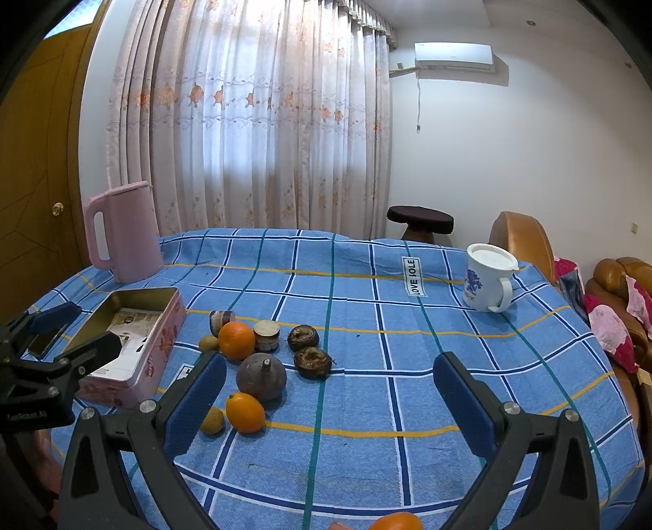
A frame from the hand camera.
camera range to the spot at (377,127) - 6.7ft
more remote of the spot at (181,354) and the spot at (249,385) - the spot at (181,354)
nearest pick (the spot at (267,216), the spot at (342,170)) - the spot at (267,216)
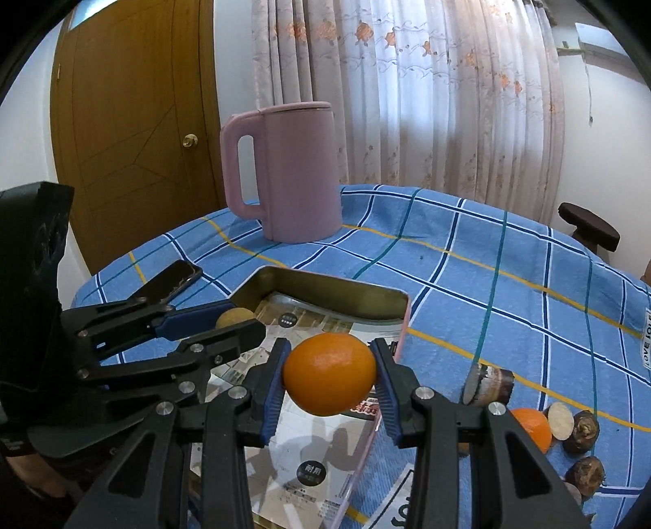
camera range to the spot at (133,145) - 2.1ft
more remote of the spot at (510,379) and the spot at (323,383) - the spot at (510,379)
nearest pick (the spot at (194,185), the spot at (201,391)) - the spot at (201,391)
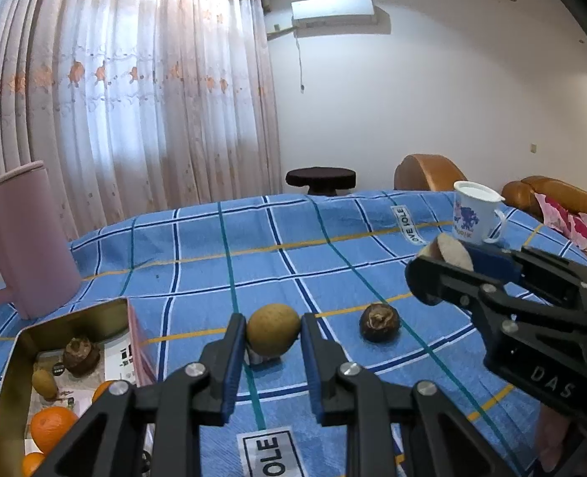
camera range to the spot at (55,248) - 0.8ft
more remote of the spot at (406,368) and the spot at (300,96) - the spot at (300,96)
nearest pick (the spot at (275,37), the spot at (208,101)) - the spot at (208,101)
